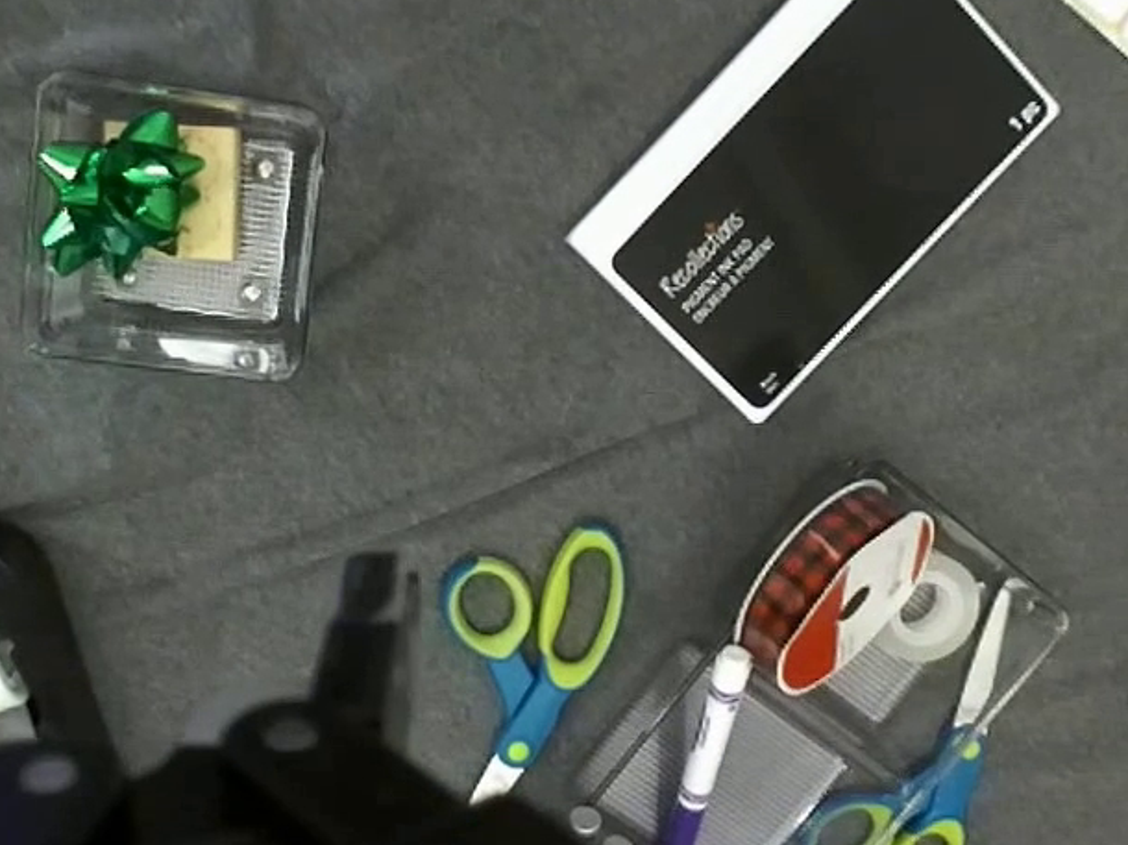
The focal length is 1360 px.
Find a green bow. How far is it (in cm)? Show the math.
Position in the image: (124, 191)
Endpoints: (51, 223), (193, 176)
Size in pixels = sqrt((193 - 51)^2 + (223 - 176)^2) = 150 px
Physical size: about 5.4 cm
Depth = focal length * physical size / size in pixels = 1360 * 5.4 / 150 = 49.0 cm
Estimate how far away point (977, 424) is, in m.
0.659
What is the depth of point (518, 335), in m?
0.617
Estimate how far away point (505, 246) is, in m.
0.607
